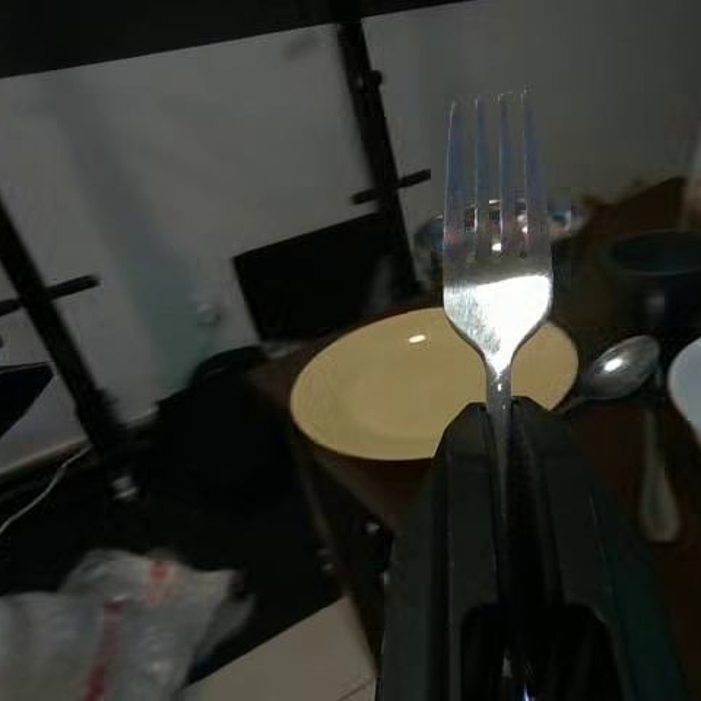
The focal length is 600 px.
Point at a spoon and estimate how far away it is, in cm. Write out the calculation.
Position in the image: (624, 365)
Edge pixels: (592, 362), (625, 395)
Size in the image = √((625 - 592)² + (395 - 362)²) = 47 px
Physical size ≈ 2.9 cm
Depth = focal length · physical size / size in the image = 600 · 2.9 / 47 = 37.0 cm
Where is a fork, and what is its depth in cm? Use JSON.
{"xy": [497, 263], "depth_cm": 12.6}
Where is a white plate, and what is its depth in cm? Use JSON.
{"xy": [380, 395], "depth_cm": 43.1}
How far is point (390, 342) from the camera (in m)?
0.48
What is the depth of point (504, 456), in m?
0.10
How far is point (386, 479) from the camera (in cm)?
35.9
